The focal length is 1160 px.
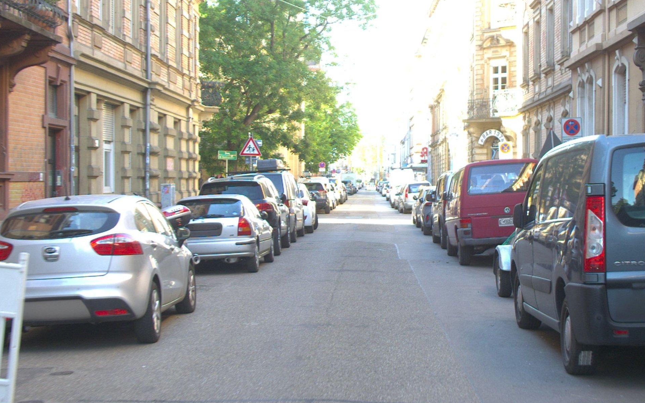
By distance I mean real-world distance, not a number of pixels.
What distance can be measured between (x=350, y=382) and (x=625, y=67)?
19.1 meters

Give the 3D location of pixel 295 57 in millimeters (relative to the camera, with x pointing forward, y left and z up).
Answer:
(58181, 1372, 7188)

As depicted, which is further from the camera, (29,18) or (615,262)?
(29,18)

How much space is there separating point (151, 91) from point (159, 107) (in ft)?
1.57

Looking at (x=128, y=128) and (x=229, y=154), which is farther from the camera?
(x=229, y=154)

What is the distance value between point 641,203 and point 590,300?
82 cm

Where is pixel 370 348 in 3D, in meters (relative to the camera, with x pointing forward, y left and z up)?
(10.81, -0.45, -1.36)

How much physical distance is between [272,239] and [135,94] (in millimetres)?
11294

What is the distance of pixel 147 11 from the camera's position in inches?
1277

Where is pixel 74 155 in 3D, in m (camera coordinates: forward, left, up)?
(24.44, 5.24, 0.96)

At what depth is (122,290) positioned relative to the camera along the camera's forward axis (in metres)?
10.6

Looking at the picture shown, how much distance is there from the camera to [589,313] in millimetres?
8686

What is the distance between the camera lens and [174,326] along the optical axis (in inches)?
495

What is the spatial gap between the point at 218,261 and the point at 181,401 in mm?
11515

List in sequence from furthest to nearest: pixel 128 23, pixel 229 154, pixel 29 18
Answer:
pixel 229 154, pixel 128 23, pixel 29 18

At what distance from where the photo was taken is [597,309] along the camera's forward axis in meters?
8.67

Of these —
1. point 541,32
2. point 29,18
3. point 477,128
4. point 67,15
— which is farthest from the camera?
point 477,128

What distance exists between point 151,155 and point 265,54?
26.1 meters

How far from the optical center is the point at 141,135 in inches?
1277

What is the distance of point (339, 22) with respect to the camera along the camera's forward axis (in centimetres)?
5606

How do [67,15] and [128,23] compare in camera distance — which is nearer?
[67,15]

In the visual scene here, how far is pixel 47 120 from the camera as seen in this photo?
73.9ft

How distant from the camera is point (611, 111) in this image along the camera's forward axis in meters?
27.1
